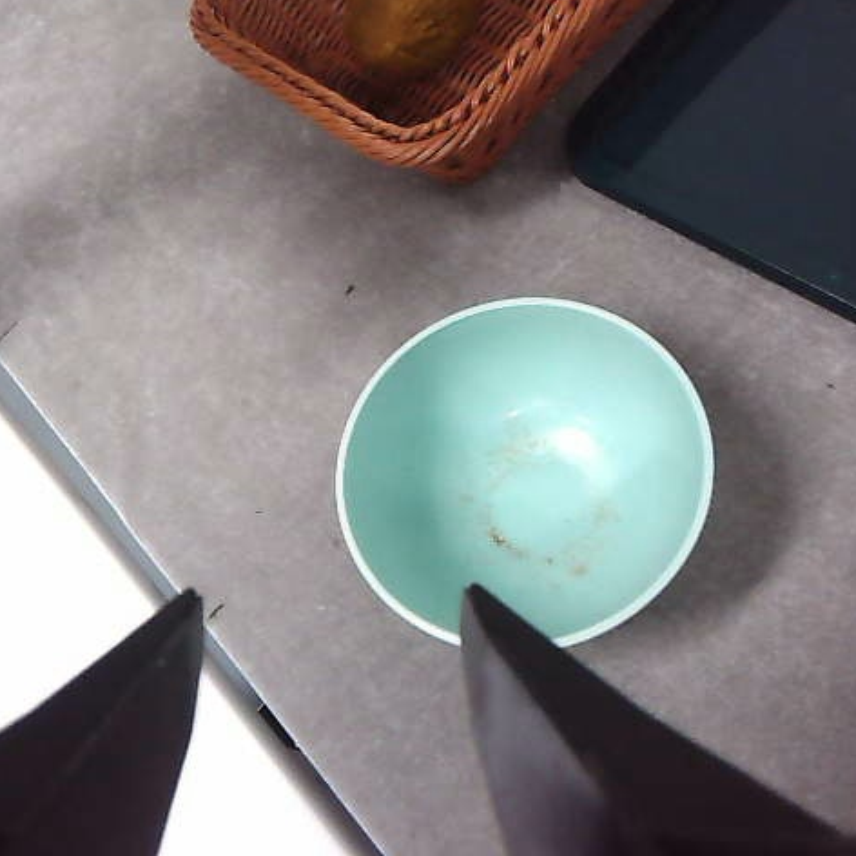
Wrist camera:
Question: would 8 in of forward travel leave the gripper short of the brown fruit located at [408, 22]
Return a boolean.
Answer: true

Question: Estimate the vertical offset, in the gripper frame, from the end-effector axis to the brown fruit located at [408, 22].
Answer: 4.1 in up

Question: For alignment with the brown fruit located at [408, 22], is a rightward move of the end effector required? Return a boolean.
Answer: true

